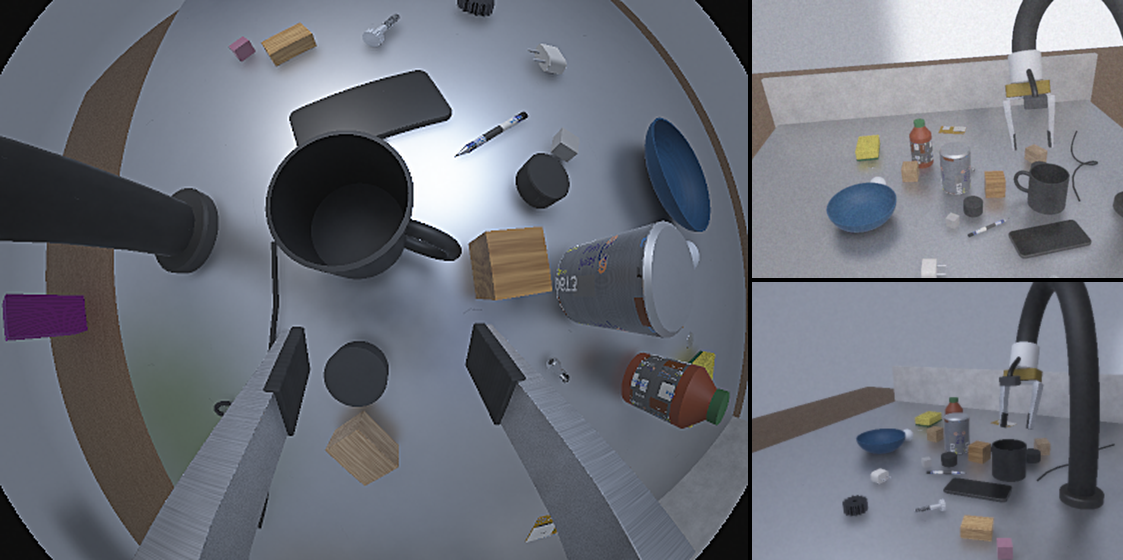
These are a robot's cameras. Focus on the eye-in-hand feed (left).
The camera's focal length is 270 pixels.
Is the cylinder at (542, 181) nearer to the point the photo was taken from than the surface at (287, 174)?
No.
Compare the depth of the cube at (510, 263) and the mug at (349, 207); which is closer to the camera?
The cube.
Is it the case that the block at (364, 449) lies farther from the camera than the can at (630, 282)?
Yes.
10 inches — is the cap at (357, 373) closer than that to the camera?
Yes.
